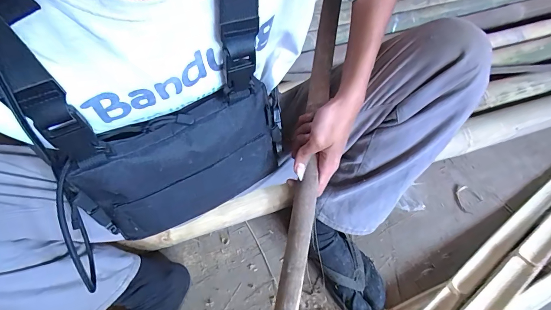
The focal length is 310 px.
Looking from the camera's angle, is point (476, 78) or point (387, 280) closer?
point (476, 78)

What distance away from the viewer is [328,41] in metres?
0.459

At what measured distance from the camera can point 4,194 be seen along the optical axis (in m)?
0.341

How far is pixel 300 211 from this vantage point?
39.3cm

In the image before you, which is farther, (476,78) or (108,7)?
(476,78)

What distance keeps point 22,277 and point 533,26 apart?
2.007 m

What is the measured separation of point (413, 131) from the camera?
1.363 ft

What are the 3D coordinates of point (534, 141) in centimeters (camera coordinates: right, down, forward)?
(73.7, -3.8, 87.6)

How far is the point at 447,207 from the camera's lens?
706 mm

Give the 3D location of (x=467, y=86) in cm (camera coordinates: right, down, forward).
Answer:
(22.7, -8.1, 36.4)

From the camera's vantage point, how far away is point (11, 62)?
203 millimetres

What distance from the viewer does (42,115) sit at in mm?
238

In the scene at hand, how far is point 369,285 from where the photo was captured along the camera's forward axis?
0.548 metres

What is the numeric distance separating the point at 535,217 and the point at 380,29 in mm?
629

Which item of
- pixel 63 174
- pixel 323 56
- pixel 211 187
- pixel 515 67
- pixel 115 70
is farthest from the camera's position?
pixel 515 67

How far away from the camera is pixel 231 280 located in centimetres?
59.9

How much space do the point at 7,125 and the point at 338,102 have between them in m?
0.320

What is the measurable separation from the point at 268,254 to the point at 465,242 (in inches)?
15.94

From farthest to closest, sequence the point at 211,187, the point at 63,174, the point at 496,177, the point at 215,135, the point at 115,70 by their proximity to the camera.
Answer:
the point at 496,177 → the point at 211,187 → the point at 215,135 → the point at 63,174 → the point at 115,70

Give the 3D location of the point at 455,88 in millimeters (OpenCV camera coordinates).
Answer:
(216, -79, 370)

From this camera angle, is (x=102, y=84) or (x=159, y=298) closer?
(x=102, y=84)

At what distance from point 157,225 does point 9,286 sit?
17.6cm

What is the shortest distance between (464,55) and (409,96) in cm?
7.1
